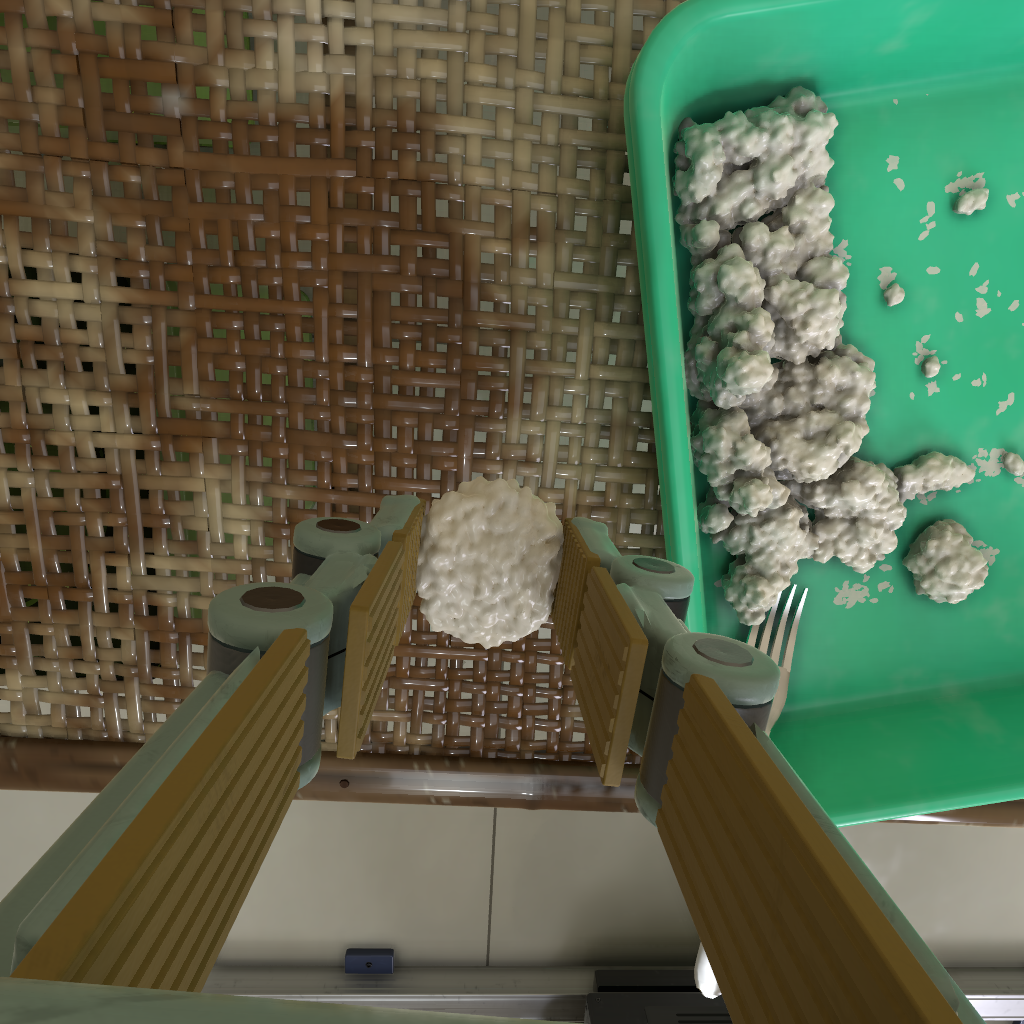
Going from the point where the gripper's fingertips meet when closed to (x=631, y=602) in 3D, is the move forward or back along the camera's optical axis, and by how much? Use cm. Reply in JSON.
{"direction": "back", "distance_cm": 4.7}

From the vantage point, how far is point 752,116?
0.273m

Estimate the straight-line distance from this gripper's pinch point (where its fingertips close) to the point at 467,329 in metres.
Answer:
0.157

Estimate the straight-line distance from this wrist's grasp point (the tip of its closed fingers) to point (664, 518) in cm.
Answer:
11.6

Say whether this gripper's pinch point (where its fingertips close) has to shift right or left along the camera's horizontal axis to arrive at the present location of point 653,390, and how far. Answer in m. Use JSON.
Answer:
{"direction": "right", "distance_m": 0.062}

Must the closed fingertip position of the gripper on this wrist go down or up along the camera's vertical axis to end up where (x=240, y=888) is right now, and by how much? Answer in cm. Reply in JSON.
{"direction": "down", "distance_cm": 3.2}

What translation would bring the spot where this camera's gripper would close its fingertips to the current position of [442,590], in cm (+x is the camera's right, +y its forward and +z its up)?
(-1.5, 1.4, -0.4)

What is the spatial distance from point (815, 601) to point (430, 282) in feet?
0.786

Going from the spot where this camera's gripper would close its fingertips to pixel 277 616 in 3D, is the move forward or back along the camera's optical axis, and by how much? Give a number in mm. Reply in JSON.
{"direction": "back", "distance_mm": 82}

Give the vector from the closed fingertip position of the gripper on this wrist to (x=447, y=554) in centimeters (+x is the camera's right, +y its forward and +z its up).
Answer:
(-1.3, 1.1, 0.7)

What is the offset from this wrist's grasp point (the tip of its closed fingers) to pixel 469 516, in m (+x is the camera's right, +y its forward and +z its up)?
(-0.006, 0.010, 0.019)

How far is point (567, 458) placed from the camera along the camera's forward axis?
0.335 meters

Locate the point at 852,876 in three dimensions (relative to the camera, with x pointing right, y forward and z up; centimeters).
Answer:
(3.7, 7.6, -4.0)

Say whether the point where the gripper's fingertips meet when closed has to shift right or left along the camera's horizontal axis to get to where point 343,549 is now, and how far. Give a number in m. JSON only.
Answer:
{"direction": "left", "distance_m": 0.033}

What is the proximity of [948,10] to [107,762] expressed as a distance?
484 mm

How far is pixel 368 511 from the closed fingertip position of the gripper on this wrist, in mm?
153

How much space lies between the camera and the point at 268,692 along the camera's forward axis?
0.098 meters

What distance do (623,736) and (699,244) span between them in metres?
0.221

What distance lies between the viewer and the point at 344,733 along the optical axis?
0.440ft

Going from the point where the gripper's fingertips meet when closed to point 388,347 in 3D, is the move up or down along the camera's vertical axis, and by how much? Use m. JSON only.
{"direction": "up", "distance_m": 0.095}
